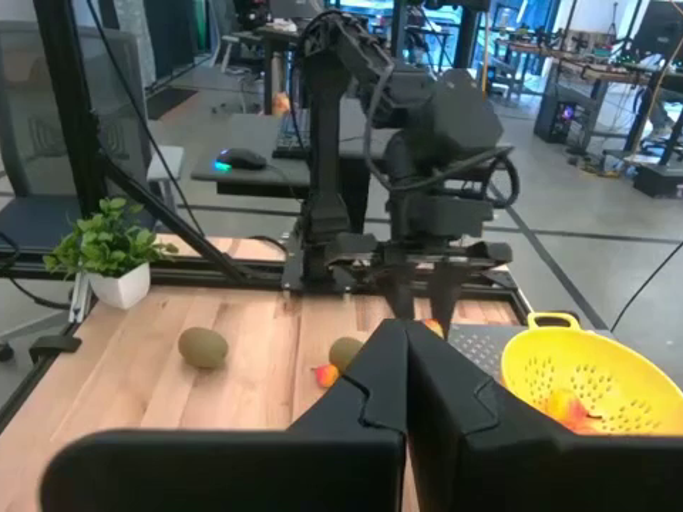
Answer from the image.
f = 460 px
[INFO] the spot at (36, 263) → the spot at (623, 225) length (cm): 369.6
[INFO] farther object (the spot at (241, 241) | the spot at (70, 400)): spot at (241, 241)
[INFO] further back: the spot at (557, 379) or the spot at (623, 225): spot at (623, 225)
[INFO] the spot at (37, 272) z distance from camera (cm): 81.2
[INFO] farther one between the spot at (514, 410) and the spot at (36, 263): spot at (36, 263)
